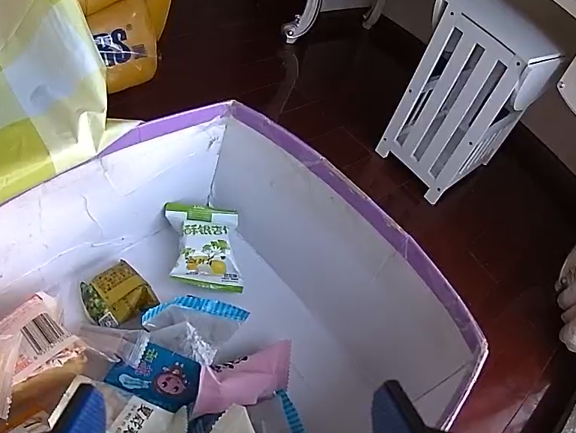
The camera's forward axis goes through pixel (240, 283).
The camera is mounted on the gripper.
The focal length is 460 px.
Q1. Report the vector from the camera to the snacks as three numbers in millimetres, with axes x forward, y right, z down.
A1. (259, -69, 76)

